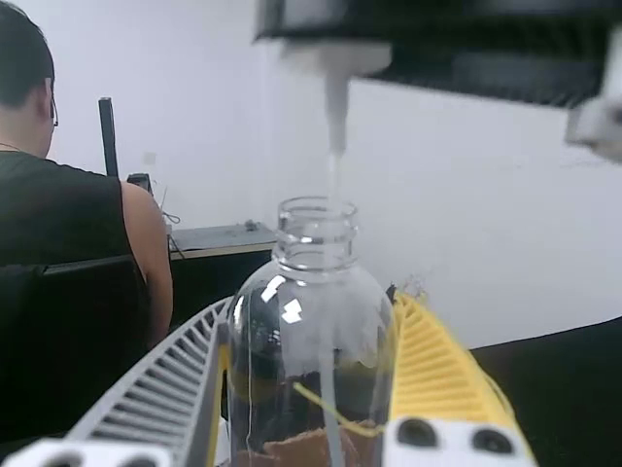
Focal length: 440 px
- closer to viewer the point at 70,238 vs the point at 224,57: the point at 70,238
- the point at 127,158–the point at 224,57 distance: 0.54 m
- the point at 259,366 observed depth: 0.11 m
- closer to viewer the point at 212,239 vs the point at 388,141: the point at 388,141
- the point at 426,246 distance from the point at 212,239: 0.81 m
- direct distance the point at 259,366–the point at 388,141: 1.15 m
